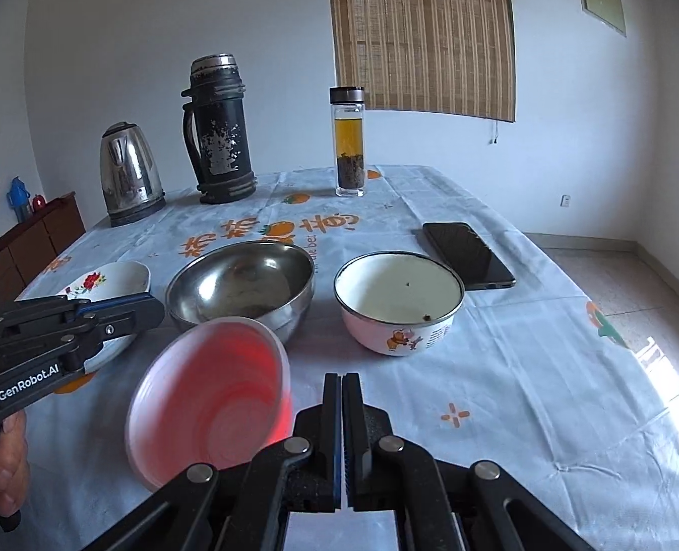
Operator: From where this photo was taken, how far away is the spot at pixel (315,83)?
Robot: 158 centimeters
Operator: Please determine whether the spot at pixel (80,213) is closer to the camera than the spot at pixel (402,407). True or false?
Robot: False
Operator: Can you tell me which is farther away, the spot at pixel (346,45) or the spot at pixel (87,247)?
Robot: The spot at pixel (346,45)
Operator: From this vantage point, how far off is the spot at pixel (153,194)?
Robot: 65 centimeters
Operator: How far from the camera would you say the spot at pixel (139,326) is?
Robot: 15 centimeters
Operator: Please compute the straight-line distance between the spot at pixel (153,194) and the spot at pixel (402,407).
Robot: 73 centimeters
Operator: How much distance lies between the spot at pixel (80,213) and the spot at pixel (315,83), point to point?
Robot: 209 centimeters
